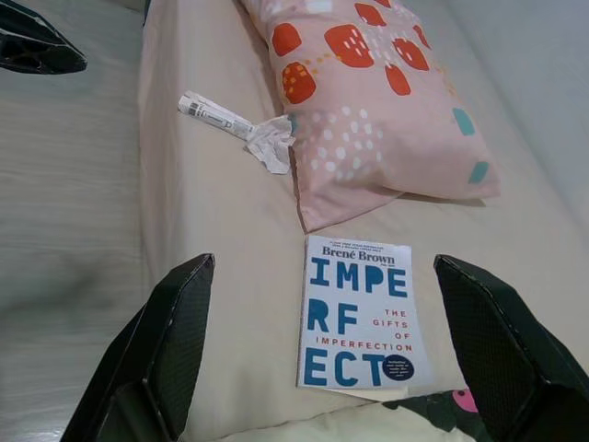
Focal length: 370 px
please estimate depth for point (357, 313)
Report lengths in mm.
Roughly 485 mm

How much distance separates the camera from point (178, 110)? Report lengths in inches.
Roughly 23 in

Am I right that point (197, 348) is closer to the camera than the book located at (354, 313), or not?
Yep

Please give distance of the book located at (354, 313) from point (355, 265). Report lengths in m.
Roughly 0.07 m

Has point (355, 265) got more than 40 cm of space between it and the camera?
Yep

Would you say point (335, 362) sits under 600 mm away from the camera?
Yep

